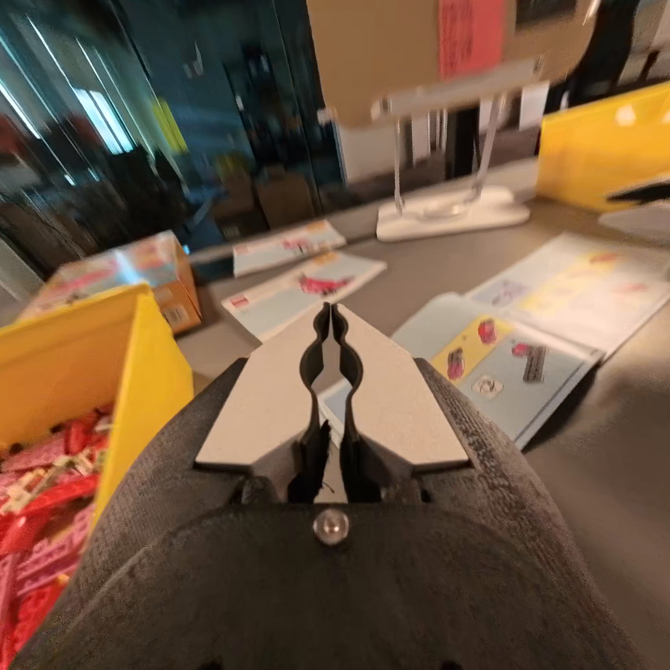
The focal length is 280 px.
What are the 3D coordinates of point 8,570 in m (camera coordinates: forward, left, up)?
(0.166, 0.192, -0.138)

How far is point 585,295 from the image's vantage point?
270 millimetres

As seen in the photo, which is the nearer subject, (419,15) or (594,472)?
(594,472)

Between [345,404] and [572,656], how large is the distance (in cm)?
19.4

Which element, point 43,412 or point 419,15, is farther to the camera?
point 419,15

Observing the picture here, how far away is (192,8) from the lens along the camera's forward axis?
139.20 inches

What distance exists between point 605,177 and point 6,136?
15.025 ft

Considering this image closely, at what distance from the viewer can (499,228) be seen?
16.23 inches

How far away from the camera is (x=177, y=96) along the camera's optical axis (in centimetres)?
409.5

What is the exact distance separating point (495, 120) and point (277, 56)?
15.481 ft

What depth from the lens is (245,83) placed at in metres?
3.875

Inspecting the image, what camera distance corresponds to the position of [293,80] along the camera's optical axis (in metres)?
3.742

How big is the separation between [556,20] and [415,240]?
29.6 centimetres

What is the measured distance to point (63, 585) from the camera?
0.160m

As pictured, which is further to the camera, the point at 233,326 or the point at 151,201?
the point at 151,201

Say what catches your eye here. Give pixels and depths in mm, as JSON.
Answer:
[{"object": "orange box", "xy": [174, 290], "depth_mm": 344}, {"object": "grey table", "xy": [417, 253], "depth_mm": 402}]

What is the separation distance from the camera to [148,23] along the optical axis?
144.88 inches

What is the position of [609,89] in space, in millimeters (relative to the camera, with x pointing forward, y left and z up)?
(1994, -1947, 1739)
